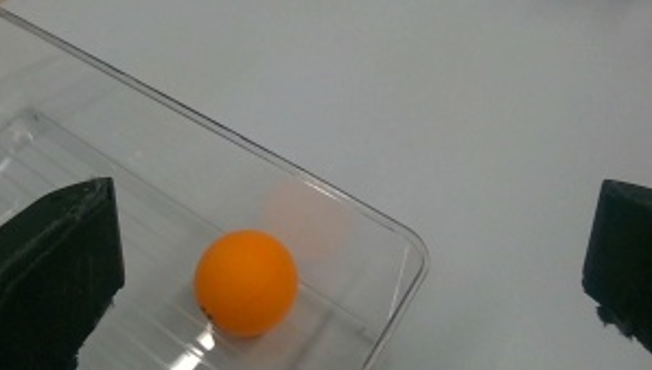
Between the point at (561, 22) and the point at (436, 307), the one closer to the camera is the point at (436, 307).
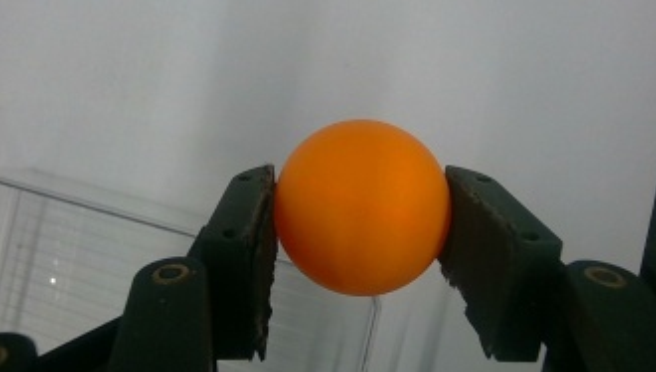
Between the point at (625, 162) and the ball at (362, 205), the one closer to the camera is the ball at (362, 205).
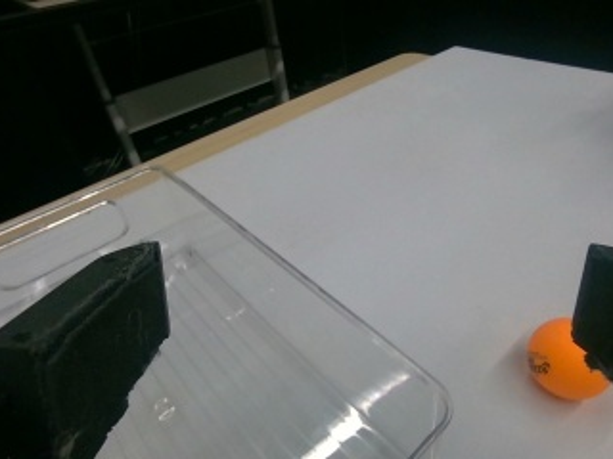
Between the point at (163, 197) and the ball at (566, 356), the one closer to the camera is the ball at (566, 356).
